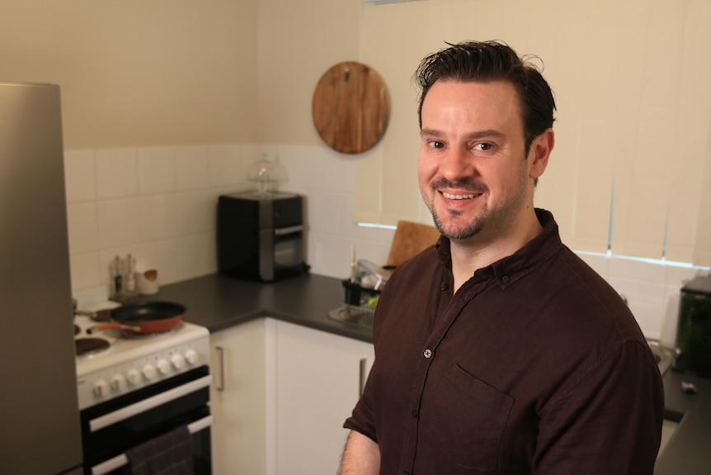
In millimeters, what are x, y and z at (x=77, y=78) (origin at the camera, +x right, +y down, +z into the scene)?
(-1026, -584, 2514)

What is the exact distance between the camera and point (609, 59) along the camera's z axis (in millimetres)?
2295

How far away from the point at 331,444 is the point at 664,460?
1333 mm

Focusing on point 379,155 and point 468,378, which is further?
point 379,155

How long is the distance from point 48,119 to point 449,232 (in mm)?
1053

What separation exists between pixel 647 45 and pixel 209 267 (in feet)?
6.66

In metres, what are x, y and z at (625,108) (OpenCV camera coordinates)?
(0.91, -0.43, 2.29)

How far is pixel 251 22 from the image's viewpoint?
10.6 ft

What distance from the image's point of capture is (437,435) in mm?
1194

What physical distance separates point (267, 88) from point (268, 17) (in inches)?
12.9

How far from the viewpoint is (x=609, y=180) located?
92.6 inches

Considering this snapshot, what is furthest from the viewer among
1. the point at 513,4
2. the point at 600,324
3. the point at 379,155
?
the point at 379,155

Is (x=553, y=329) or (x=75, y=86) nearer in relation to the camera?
(x=553, y=329)

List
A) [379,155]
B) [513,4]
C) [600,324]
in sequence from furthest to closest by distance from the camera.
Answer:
[379,155] > [513,4] > [600,324]

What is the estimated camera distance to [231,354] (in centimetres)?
256

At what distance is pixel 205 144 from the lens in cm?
308

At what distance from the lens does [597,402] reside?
100cm

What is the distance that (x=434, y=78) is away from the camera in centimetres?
125

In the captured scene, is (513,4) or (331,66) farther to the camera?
(331,66)

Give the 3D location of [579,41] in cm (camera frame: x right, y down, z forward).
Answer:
(77, -67, 234)

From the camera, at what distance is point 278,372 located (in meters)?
2.72

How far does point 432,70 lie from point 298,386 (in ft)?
5.51

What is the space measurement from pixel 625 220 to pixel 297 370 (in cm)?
132
